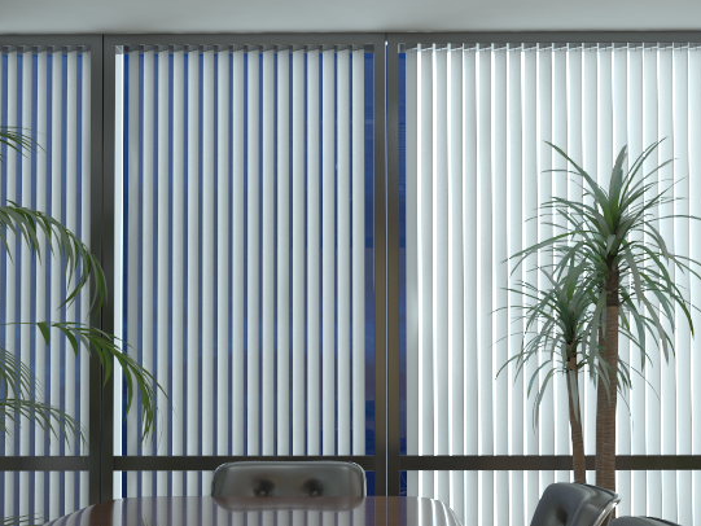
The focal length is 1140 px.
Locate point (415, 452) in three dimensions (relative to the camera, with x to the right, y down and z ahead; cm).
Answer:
(35, 102, 609)

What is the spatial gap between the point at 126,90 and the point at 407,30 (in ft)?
5.17

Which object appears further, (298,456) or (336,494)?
(298,456)

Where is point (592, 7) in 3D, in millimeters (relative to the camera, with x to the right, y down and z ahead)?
(1208, -1271, 5730)

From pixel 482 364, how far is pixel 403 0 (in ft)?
6.38

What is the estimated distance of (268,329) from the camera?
20.3 ft

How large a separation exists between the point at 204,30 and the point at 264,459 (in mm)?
2302

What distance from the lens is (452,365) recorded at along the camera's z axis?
6145 mm

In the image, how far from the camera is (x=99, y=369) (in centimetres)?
609

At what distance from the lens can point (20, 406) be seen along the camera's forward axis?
4.43 meters

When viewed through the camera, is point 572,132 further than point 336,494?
Yes

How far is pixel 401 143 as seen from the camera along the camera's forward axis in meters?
6.29

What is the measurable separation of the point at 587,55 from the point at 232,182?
2054 millimetres

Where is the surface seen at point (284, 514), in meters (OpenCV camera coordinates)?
(-0.23, 0.87, 3.93)

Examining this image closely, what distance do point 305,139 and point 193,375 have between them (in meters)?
1.42

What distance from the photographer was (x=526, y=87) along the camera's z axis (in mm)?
6250

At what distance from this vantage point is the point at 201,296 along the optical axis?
6261 millimetres

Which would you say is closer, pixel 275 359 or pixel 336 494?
pixel 336 494

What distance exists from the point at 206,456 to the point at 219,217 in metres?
1.30

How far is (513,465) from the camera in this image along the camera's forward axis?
5984 millimetres

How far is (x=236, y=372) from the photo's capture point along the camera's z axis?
6175 mm
